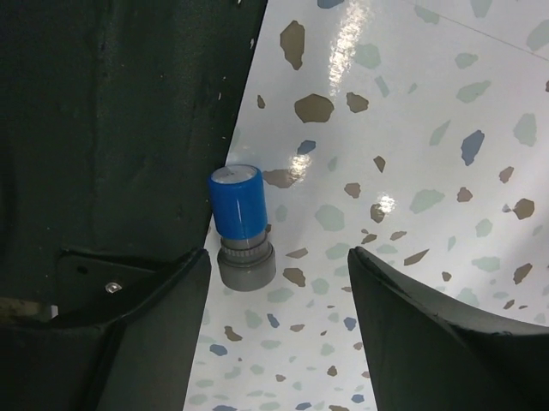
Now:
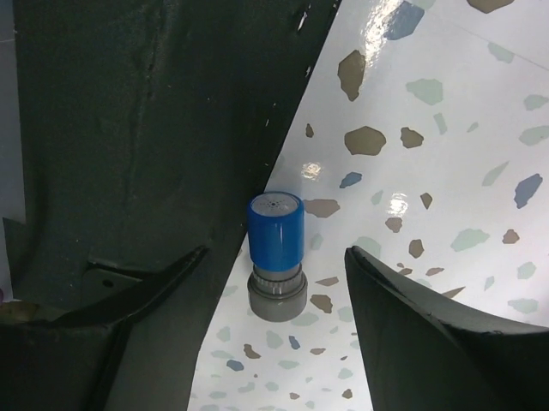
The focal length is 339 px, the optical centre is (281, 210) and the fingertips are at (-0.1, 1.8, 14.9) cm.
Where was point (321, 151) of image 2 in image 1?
[274, 121]
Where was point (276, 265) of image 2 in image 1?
[241, 232]
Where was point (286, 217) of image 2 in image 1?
[245, 183]
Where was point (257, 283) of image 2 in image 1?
[226, 255]
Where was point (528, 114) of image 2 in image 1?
[461, 72]
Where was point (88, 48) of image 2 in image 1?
[41, 32]
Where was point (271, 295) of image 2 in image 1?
[240, 264]
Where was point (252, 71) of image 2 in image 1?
[200, 46]
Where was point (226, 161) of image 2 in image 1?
[185, 137]
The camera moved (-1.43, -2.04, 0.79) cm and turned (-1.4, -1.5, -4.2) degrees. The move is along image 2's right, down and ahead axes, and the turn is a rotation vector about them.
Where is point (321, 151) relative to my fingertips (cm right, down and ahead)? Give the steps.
Match in image 1: (274, 121)
Lens distortion: small
Corrected for the turn = (274, 121) rotated by (1.4, 1.5, 4.2) degrees = (290, 112)
Shift in y = 112 - 151 = -39 px
Pixels from centre = 112 - 210 = -98 px
Depth = (focal length * move down - pixels from centre * move ahead) / shift = (339 * (-2.04) - (-98) * 0.79) / (-39) = (-691.56 - (-77.42)) / (-39) = -614.14 / (-39) = 15.7 cm
Right of the camera = (x - centre x) * depth / focal length = (321 - 281) * 15.7 / 339 = 1.9 cm
Down from the camera = (y - centre y) * depth / focal length = (151 - 210) * 15.7 / 339 = -2.7 cm
Offset = (right, down, depth) - fingertips = (1.9, -2.7, 15.7) - (-0.1, 1.8, 14.9) = (2.0, -4.5, 0.8) cm
Between the fingers? no
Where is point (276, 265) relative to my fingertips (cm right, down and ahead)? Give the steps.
Match in image 1: (241, 232)
Lens distortion: small
Corrected for the turn = (241, 232) rotated by (1.4, 1.5, 4.2) degrees = (249, 221)
Shift in y = 221 - 265 = -44 px
Pixels from centre = 221 - 210 = 11 px
Depth = (focal length * move down - pixels from centre * move ahead) / shift = (339 * (-2.04) - 11 * 0.79) / (-44) = (-691.56 - 8.69) / (-44) = -700.25 / (-44) = 15.9 cm
Right of the camera = (x - centre x) * depth / focal length = (276 - 281) * 15.9 / 339 = -0.2 cm
Down from the camera = (y - centre y) * depth / focal length = (265 - 210) * 15.9 / 339 = 2.6 cm
Offset = (right, down, depth) - fingertips = (-0.2, 2.6, 15.9) - (-0.1, 1.8, 14.9) = (-0.1, 0.8, 1.0) cm
Between the fingers? maybe
